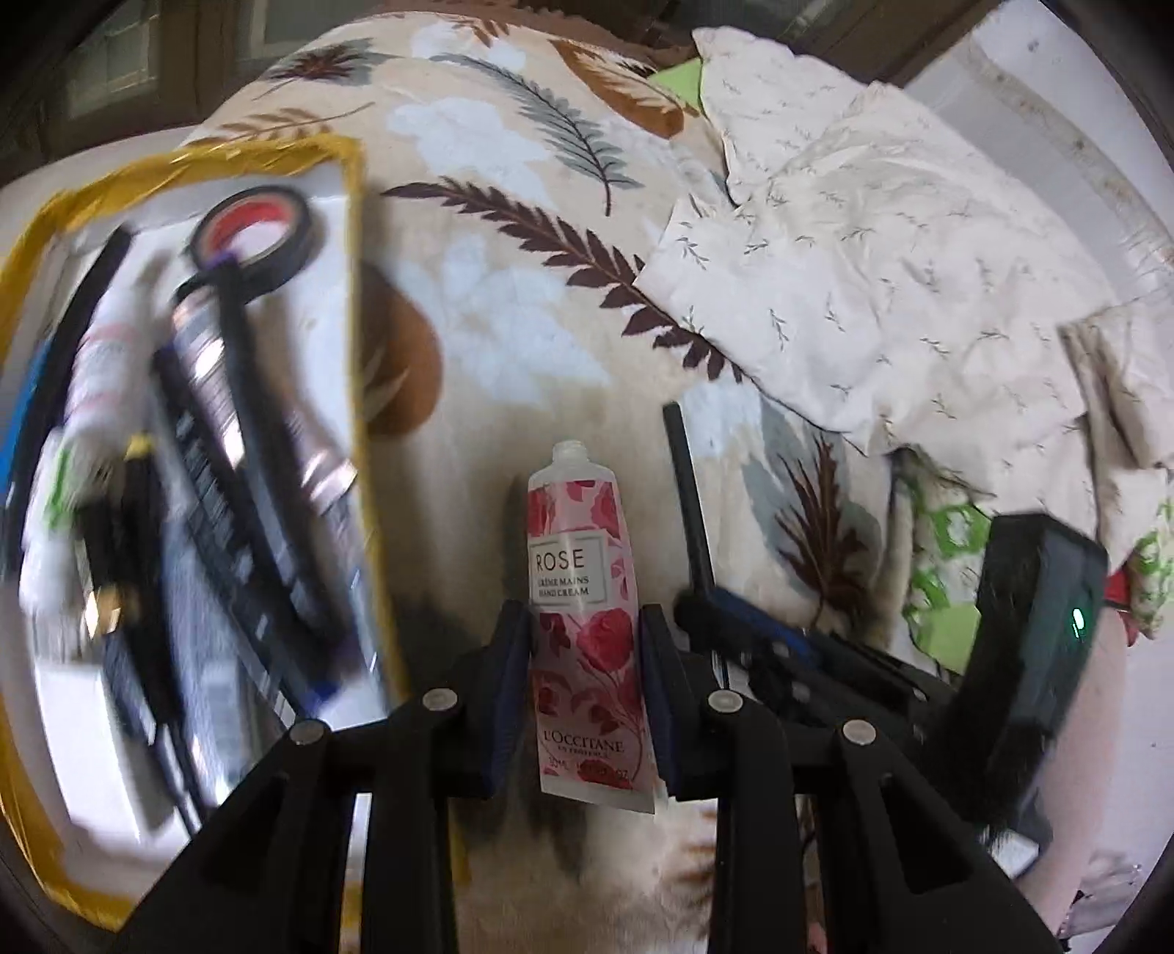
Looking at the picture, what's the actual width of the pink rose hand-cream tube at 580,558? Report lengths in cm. 2.7 cm
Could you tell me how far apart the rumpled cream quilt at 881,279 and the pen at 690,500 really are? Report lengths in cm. 19.9 cm
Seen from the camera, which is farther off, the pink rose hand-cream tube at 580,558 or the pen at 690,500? the pen
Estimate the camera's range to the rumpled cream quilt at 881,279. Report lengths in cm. 21.6 cm
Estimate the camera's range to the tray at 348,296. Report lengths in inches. 4.6 in
